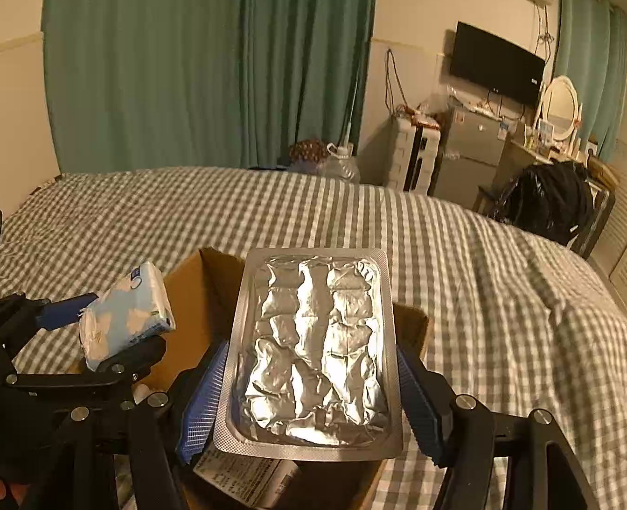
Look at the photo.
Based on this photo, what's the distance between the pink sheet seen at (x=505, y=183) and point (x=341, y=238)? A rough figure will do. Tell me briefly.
I don't see any pink sheet in this image.
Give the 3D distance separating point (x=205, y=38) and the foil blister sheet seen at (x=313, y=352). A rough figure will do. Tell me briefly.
~185 cm
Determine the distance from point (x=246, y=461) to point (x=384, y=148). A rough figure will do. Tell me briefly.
Best guess: 213 cm.
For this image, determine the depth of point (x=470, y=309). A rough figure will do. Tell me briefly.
It's about 32 cm away.
